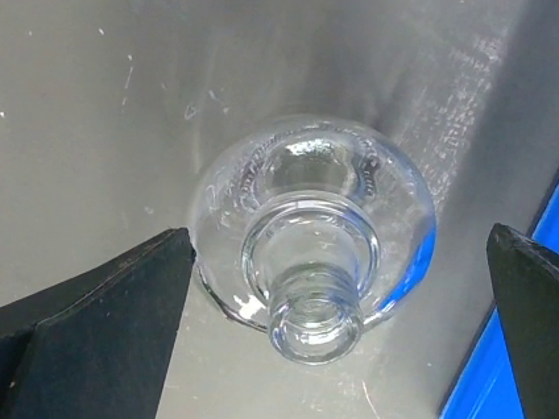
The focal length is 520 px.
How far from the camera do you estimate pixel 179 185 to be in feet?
0.667

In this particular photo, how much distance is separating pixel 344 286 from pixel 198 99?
0.092 metres

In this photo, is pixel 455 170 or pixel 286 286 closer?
pixel 286 286

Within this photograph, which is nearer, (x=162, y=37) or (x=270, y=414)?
(x=162, y=37)

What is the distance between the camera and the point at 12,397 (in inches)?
2.99

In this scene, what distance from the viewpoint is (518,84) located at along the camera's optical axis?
0.593 feet

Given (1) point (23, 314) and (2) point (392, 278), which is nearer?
(1) point (23, 314)

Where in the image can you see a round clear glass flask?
[314, 212]

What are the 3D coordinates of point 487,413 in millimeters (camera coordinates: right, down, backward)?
(88, 86, -214)

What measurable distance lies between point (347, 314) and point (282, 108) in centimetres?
8.6

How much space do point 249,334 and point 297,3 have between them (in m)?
0.142

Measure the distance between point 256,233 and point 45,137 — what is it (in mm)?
101

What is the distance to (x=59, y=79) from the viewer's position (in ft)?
0.612

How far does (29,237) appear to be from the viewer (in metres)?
0.215

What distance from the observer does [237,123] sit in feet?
0.628

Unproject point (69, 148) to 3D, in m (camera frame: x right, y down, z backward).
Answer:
(-0.077, -0.023, -0.198)

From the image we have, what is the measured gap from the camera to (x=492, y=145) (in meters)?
0.192

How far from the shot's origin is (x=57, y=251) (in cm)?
21.8
